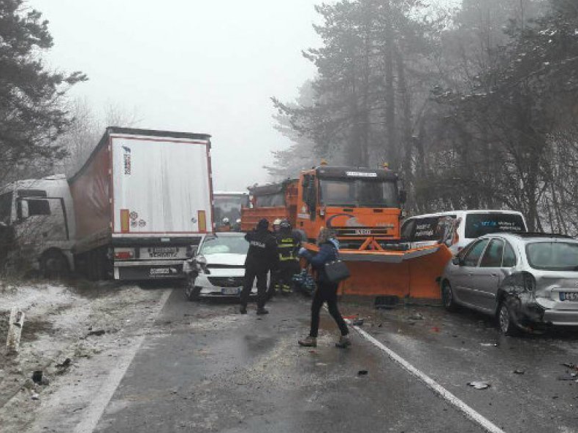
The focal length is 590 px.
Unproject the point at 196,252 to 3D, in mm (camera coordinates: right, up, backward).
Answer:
(-2156, -834, -13742)

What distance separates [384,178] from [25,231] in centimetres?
877

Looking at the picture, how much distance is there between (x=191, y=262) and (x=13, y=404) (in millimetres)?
7439

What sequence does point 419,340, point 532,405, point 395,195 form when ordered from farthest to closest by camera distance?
point 395,195, point 419,340, point 532,405

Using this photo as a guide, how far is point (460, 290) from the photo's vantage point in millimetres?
10698

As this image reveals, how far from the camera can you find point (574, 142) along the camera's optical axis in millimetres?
16131

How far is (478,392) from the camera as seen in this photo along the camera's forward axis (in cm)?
578

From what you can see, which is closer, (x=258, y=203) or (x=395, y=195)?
(x=395, y=195)

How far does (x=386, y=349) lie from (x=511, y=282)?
2418 millimetres

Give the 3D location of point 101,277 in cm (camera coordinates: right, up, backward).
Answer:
(-521, -169, -1656)

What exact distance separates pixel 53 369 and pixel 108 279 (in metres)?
9.75

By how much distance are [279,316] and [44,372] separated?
4651 millimetres

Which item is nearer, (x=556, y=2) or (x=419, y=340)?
(x=419, y=340)

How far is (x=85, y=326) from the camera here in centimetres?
1023

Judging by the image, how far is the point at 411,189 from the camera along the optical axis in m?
25.7

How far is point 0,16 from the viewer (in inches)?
670

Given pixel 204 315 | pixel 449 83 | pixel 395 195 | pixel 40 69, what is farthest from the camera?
pixel 449 83

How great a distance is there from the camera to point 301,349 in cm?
792

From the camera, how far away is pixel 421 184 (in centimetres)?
2312

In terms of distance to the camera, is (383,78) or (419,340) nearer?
(419,340)

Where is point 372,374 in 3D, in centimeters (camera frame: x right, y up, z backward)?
(93, -176, -652)

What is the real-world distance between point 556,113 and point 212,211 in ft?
33.9

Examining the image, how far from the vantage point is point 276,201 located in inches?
699
